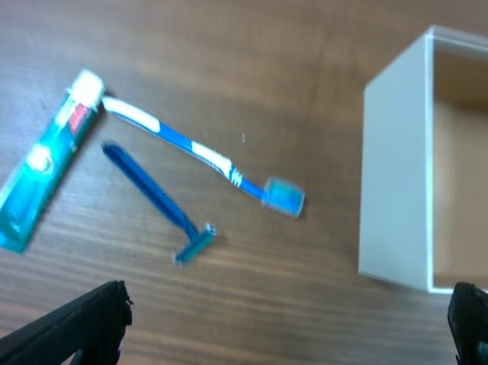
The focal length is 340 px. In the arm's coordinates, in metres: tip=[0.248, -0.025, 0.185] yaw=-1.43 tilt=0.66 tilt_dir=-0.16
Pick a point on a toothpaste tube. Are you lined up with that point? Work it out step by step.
Toothpaste tube: pixel (4, 227)
Spot straight below the gripper: (235, 257)
Error right in the picture: about -0.170 m
Error up in the picture: about 0.022 m
Picture right, in the arm's axes = (cos(yaw), sin(yaw)) = (cos(-1.43), sin(-1.43)) = (0.140, -0.990)
Picture up, in the arm's axes = (-sin(yaw), cos(yaw)) = (0.990, 0.140)
Move = error right * picture right + error up * picture up = -0.170 * (0.140, -0.990) + 0.022 * (0.990, 0.140) = (-0.002, 0.171) m
New position = tip + move = (0.248, -0.025) + (-0.002, 0.171) = (0.246, 0.146) m
Distance to move = sqrt((-0.002)^2 + 0.171^2) = 0.171 m
Lined up (within 0.02 m)? 0.171 >= 0.02, so no
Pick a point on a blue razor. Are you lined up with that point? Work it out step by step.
Blue razor: pixel (201, 237)
Spot straight below the gripper: (235, 257)
Error right in the picture: about -0.028 m
Error up in the picture: about 0.017 m
Picture right, in the arm's axes = (cos(yaw), sin(yaw)) = (cos(-1.43), sin(-1.43)) = (0.140, -0.990)
Picture up, in the arm's axes = (-sin(yaw), cos(yaw)) = (0.990, 0.140)
Move = error right * picture right + error up * picture up = -0.028 * (0.140, -0.990) + 0.017 * (0.990, 0.140) = (0.013, 0.030) m
New position = tip + move = (0.248, -0.025) + (0.013, 0.030) = (0.261, 0.005) m
Distance to move = sqrt(0.013^2 + 0.030^2) = 0.033 m
Lined up (within 0.02 m)? 0.033 >= 0.02, so no
